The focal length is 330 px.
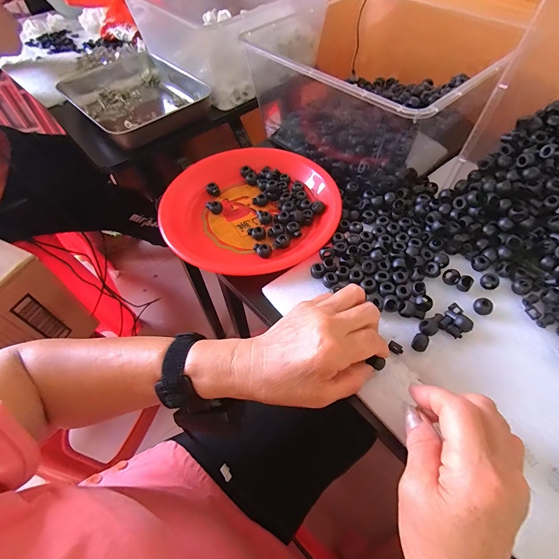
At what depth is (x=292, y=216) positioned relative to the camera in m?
0.432

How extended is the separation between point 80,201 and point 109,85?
269 mm

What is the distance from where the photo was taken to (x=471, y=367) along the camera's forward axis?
0.313 metres

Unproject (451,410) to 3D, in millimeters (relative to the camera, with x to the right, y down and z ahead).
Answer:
(112, 85, 216)

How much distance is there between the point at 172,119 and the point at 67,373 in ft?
1.403

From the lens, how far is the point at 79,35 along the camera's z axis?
83.6cm

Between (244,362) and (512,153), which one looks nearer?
(244,362)

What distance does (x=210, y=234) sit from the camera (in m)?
0.430

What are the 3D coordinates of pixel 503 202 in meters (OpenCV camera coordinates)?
(0.252, -0.087, 0.374)

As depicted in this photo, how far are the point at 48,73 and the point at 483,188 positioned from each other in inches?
35.79

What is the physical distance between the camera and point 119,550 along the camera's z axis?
21.1 centimetres

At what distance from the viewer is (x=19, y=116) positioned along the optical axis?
3.882 ft

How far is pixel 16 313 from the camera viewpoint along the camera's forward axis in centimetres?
52.7

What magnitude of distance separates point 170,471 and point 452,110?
577 millimetres

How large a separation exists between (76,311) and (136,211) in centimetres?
43.9

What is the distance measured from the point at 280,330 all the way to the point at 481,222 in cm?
27.4

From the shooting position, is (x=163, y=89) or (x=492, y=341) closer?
(x=492, y=341)

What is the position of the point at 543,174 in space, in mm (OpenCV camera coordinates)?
(287, -114, 363)

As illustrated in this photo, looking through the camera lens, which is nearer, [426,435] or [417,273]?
[426,435]

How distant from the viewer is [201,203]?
0.467 meters

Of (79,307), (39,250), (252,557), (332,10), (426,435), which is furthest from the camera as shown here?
(39,250)

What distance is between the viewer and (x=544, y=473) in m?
0.259

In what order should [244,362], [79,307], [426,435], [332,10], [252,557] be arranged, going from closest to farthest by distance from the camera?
[426,435], [244,362], [252,557], [79,307], [332,10]
